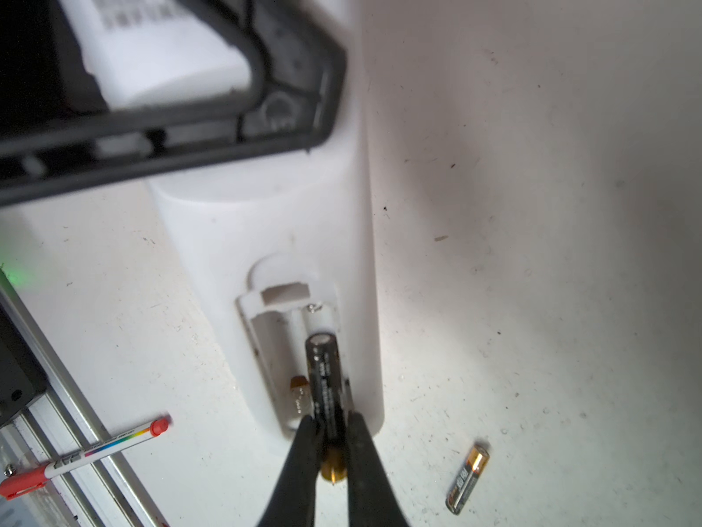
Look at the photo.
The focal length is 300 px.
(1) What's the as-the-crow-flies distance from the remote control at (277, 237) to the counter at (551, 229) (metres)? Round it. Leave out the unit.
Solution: 0.19
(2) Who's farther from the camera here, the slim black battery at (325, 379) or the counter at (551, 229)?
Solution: counter
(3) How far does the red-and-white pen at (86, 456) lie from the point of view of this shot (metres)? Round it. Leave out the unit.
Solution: 0.21
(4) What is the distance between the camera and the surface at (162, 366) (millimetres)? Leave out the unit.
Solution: 215
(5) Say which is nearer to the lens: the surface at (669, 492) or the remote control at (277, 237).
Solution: remote control at (277, 237)
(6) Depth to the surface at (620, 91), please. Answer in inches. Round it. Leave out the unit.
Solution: 7
